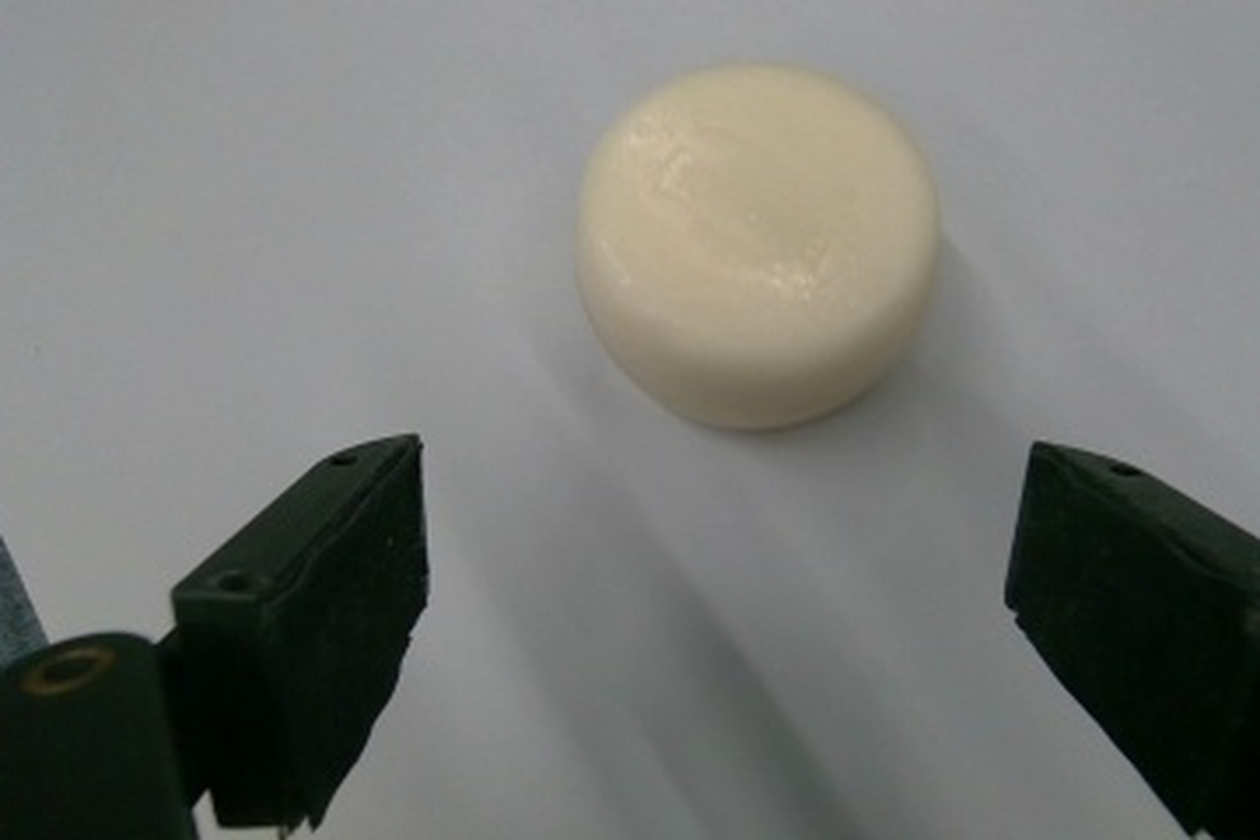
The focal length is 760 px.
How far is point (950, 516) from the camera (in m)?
0.15
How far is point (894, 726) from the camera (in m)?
0.14
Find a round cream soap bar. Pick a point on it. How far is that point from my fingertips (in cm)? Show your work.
Where the fingertips would meet: pixel (703, 463), depth ≈ 11.2 cm
Round cream soap bar: pixel (757, 243), depth ≈ 13.0 cm
Ahead = object depth - fingertip depth = 13.0 - 11.2 = 1.8 cm
Right of the fingertips ≈ 1.1 cm
Down from the fingertips ≈ -3.7 cm
Distance = √(ahead² + right² + down²) = √(1.8² + 1.1² + (-3.7)²) = 4.3 cm
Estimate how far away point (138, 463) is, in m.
0.16
